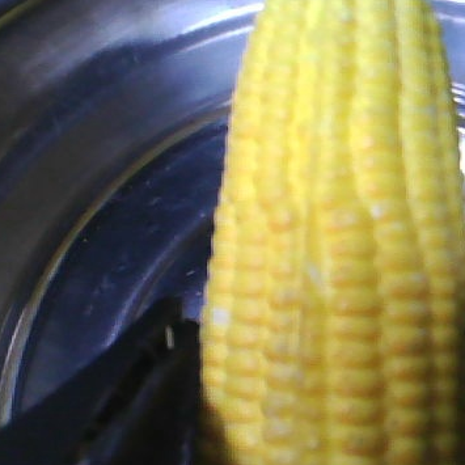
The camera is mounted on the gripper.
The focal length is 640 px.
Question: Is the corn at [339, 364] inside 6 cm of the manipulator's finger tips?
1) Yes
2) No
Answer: 1

